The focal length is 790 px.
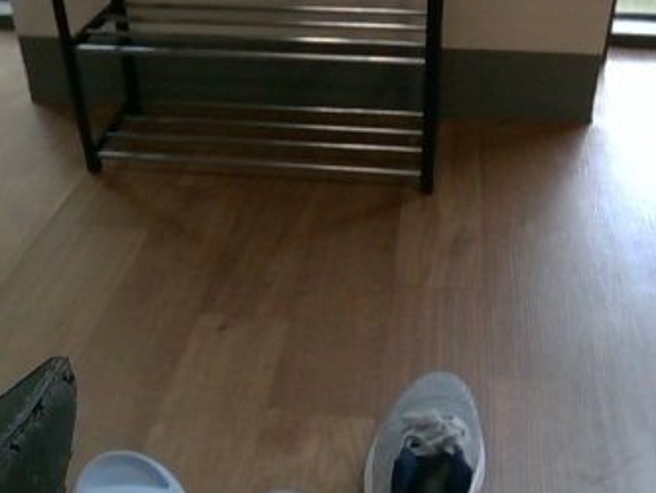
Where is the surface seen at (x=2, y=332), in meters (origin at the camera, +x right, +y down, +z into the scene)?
(-0.372, 0.098, 0.906)

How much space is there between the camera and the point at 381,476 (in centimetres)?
66.4

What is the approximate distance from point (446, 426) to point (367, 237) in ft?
1.49

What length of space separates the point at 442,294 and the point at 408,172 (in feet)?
0.90

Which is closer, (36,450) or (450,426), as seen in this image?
(36,450)

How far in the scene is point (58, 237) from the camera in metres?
1.05

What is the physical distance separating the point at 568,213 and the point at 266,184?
1.408 feet

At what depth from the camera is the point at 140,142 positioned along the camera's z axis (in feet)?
4.11

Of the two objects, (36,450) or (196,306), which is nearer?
(36,450)

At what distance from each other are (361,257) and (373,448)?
337mm

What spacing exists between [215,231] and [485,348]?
399 mm

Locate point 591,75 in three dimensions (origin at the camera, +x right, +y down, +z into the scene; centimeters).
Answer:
(41.0, -26.5, 120.1)

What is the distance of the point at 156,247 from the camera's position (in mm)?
1029

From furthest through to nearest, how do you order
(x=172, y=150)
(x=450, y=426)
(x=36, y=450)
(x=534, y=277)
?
1. (x=172, y=150)
2. (x=534, y=277)
3. (x=450, y=426)
4. (x=36, y=450)

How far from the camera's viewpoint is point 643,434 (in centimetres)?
76.3

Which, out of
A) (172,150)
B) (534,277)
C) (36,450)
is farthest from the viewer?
(172,150)

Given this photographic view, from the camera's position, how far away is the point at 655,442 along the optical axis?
0.75 m

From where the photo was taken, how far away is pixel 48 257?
3.338 ft

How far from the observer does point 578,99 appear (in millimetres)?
1227

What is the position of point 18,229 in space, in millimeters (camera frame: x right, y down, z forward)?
(-420, -23, 1069)

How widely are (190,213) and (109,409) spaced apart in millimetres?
357

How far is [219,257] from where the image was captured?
1010mm
